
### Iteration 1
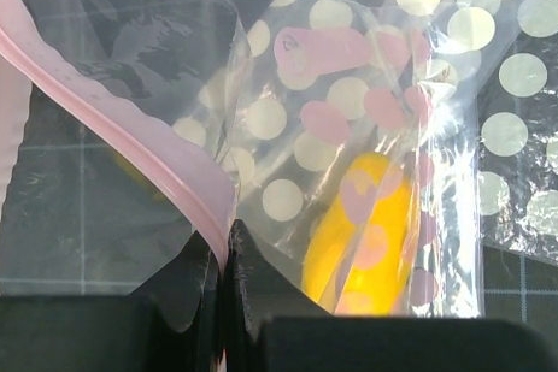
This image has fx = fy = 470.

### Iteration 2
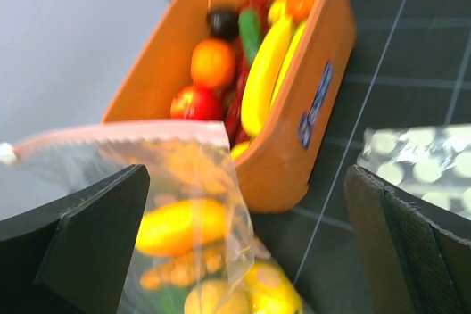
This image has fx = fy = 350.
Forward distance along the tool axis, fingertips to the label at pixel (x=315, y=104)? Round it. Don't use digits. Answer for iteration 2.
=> Nine inches
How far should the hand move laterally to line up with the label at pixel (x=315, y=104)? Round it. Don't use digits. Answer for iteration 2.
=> Three inches to the right
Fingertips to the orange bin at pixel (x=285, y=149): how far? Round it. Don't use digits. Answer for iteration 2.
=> Nine inches
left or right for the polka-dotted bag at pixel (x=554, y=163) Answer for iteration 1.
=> Right
